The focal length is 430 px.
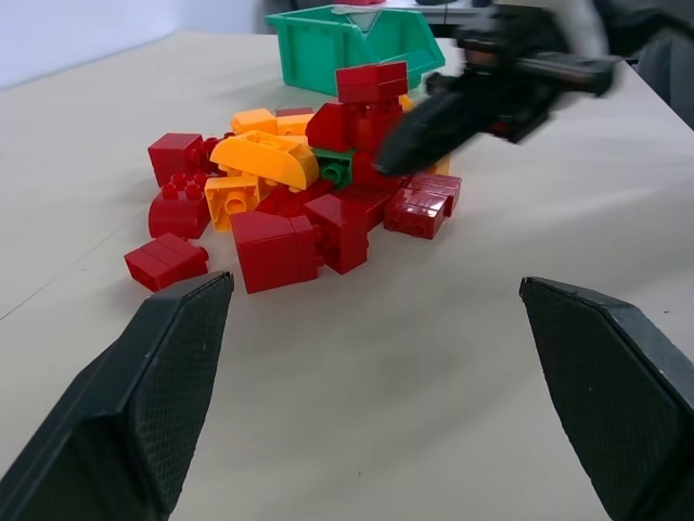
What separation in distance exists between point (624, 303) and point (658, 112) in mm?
471

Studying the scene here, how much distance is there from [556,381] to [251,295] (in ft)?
0.537

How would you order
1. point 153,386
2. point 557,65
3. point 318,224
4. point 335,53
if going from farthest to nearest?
point 335,53 > point 318,224 > point 557,65 > point 153,386

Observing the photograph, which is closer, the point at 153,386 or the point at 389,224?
the point at 153,386

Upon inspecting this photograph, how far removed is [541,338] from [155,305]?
7.9 centimetres

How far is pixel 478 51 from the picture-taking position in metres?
0.203

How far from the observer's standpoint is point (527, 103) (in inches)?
8.05

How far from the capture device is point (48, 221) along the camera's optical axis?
28.5 cm

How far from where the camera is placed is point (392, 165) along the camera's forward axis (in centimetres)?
20.9

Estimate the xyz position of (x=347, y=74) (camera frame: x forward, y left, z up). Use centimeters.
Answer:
(24.0, 0.0, 10.6)

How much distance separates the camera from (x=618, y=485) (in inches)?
2.65

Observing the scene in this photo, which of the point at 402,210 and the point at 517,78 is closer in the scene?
the point at 517,78

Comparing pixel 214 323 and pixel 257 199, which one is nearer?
pixel 214 323

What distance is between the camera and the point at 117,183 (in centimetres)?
32.6

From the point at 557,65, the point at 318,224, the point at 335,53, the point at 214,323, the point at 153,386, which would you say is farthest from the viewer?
the point at 335,53

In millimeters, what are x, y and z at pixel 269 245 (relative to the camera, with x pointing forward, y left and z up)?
(208, 38, 8)

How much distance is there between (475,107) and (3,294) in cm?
26.3

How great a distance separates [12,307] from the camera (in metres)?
0.217

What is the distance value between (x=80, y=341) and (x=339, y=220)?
13.5 centimetres

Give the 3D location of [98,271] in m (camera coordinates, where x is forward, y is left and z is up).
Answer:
(0.240, 0.141, -0.005)

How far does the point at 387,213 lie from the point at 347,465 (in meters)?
0.154

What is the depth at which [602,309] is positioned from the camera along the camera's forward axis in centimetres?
7.5

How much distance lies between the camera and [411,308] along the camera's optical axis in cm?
21.1
